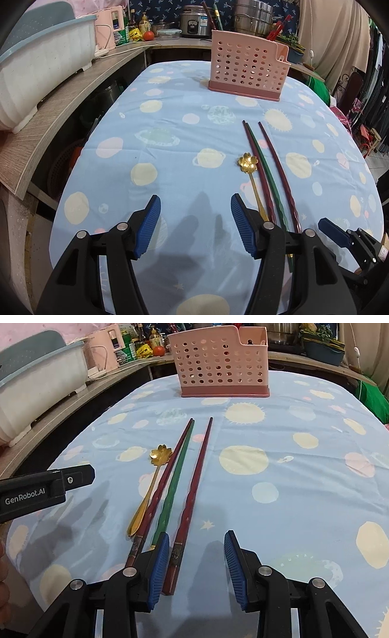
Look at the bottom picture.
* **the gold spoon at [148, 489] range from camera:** 19 cm
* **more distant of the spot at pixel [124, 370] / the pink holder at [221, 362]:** the spot at pixel [124, 370]
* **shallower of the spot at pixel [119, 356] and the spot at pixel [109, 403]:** the spot at pixel [109, 403]
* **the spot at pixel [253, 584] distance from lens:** 7 cm
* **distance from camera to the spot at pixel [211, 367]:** 30 cm
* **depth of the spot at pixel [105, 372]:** 59 cm
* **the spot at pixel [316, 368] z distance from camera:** 58 cm
